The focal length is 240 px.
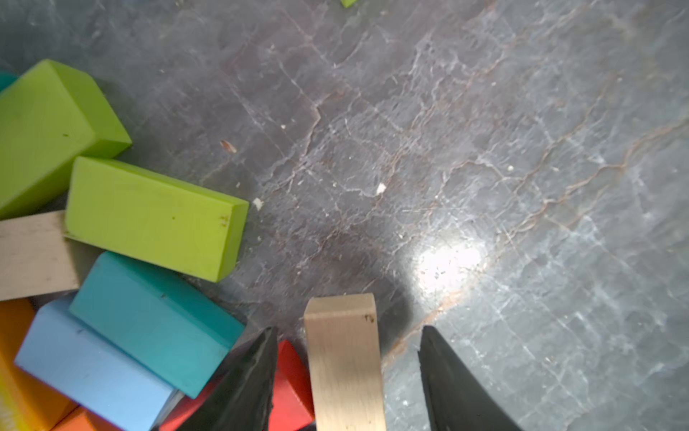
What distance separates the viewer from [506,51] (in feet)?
0.307

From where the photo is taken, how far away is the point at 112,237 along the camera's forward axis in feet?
0.293

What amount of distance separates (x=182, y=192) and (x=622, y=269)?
7.20 inches

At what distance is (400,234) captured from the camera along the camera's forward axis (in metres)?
0.103

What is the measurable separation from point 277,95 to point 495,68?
87 mm

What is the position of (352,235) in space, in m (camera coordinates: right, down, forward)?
(0.002, 0.010, 0.104)

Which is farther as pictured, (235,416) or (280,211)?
(280,211)

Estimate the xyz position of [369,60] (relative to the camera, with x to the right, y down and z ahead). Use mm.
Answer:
(9, -54, 95)

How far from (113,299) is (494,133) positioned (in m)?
0.162

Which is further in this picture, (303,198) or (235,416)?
(303,198)

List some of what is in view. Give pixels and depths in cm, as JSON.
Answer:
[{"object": "block", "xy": [345, 358], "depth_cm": 9.5}]

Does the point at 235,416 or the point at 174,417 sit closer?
the point at 235,416

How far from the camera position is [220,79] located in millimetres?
96

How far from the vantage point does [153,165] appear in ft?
0.330

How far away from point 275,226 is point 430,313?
77mm

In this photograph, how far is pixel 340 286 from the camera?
10.7 centimetres

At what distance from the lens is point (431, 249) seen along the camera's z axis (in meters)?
0.104

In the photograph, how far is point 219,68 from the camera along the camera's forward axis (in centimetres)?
9.6
